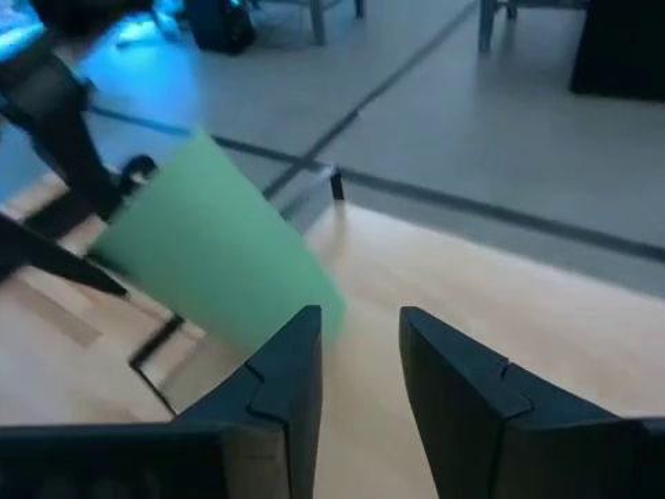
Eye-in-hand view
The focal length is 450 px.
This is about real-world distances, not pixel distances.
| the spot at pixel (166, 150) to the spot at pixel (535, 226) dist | 1.9 meters |
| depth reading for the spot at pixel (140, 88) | 3.1 meters |
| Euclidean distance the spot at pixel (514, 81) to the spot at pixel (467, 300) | 2.5 meters |
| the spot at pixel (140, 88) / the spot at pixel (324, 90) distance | 1.4 meters |
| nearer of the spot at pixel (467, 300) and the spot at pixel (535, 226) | the spot at pixel (467, 300) |
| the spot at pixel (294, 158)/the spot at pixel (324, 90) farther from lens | the spot at pixel (324, 90) |
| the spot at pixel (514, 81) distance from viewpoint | 2.4 meters |
